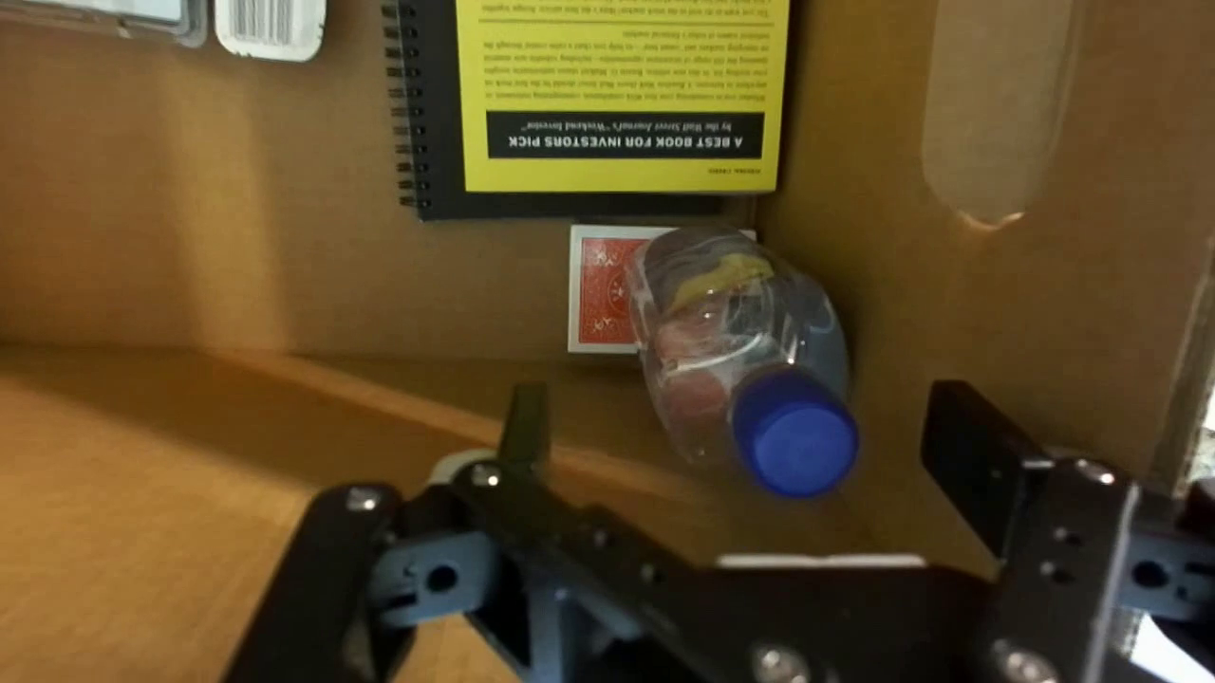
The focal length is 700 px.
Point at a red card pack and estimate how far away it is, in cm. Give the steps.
Location: (602, 293)
Endpoints: (618, 353), (622, 226)
Apparent size = sqrt((622 - 618)^2 + (353 - 226)^2) = 127 px
Physical size ≈ 6.5 cm
Distance from the camera = focal length * physical size / apparent size = 700 * 6.5 / 127 = 35.8 cm
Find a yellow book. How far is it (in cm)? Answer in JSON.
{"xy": [623, 153], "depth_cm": 30.5}
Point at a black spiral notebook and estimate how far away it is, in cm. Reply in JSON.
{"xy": [442, 179], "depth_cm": 33.0}
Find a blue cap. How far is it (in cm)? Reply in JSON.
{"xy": [795, 432], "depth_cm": 17.5}
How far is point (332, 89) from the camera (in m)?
0.323
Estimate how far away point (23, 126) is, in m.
0.317
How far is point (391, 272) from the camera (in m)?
0.351
